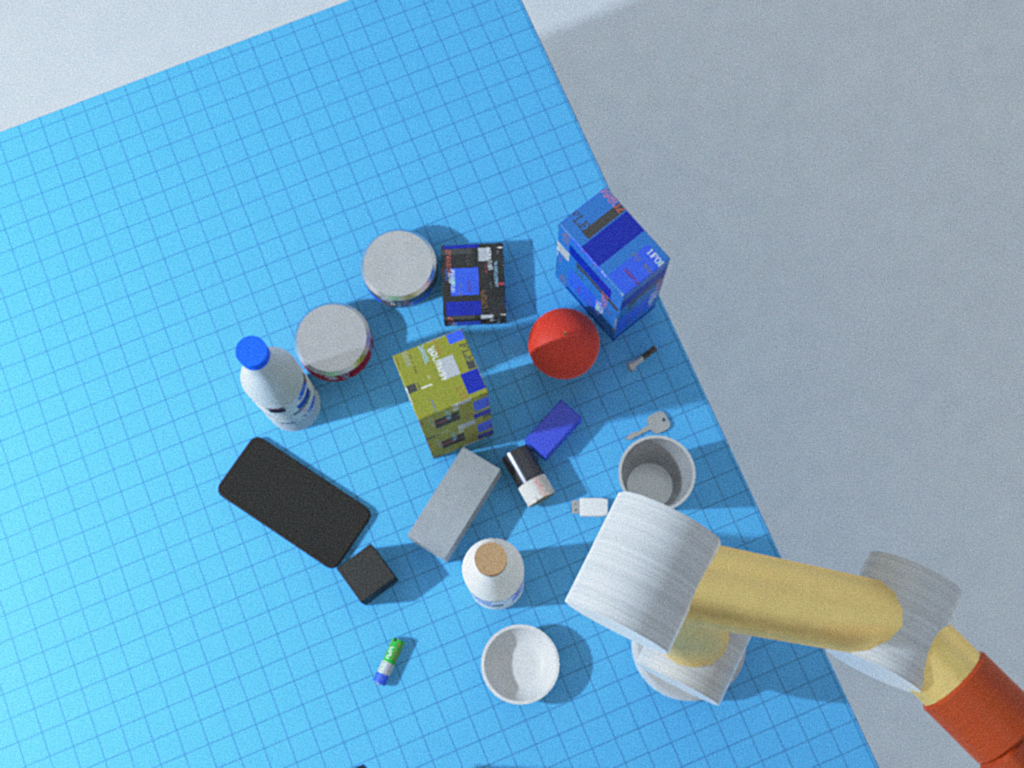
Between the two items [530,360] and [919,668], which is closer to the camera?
[919,668]

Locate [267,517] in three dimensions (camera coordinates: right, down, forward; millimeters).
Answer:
(-266, 145, 1414)

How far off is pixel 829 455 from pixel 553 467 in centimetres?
89.5

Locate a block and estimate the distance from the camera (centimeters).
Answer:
(367, 574), 136.2 centimeters

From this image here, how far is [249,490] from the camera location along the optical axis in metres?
1.422

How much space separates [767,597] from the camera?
105.3cm

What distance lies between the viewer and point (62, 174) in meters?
1.522

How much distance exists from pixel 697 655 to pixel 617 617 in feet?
0.789

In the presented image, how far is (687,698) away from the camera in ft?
4.394

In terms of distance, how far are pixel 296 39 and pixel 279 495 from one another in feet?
1.816

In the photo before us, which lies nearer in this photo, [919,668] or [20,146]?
[919,668]

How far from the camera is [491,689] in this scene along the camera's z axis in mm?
1351

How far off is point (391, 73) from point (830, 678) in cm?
85.2

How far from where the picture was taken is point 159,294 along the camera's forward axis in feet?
4.874

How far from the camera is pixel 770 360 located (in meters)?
2.223

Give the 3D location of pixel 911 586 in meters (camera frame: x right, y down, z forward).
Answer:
(0.352, 0.178, 1.144)

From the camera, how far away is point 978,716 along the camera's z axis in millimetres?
1130

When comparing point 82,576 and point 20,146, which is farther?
point 20,146

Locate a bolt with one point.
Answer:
(641, 358)
